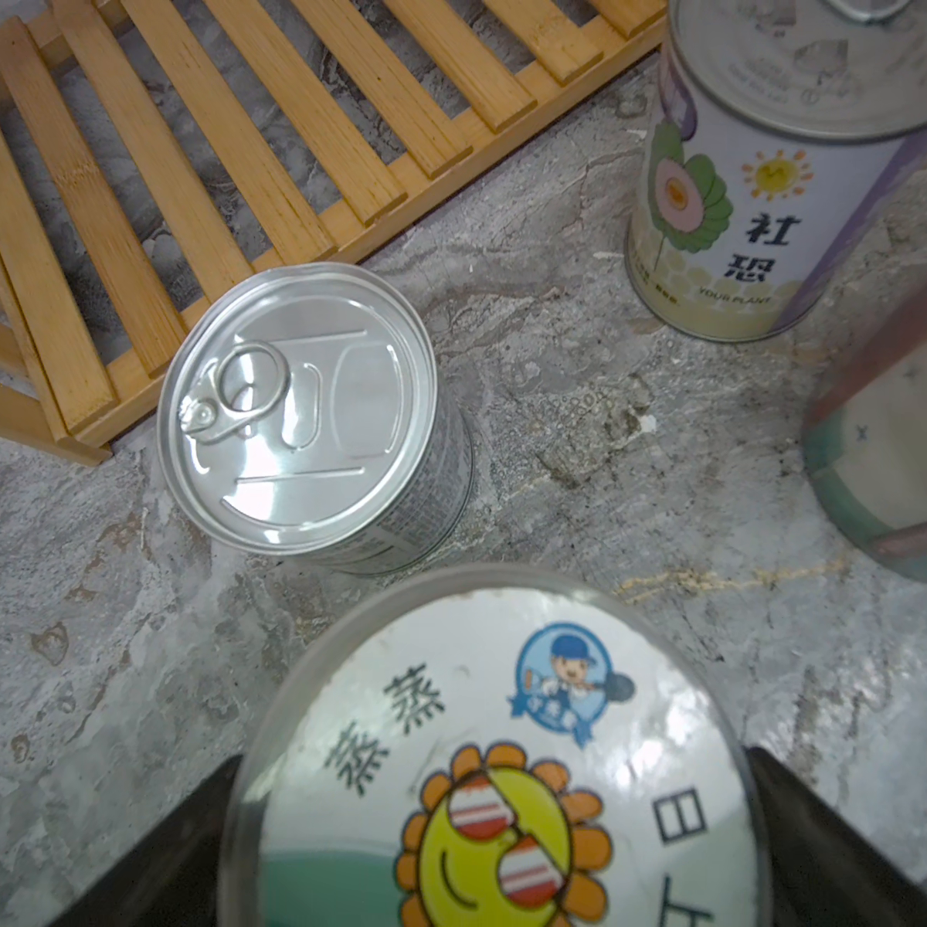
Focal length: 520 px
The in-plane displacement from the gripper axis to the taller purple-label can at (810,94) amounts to 6.7 centimetres right and 10.6 centimetres up.
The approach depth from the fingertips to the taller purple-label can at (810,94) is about 7.0 centimetres.
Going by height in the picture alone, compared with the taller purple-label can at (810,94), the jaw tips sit lower.
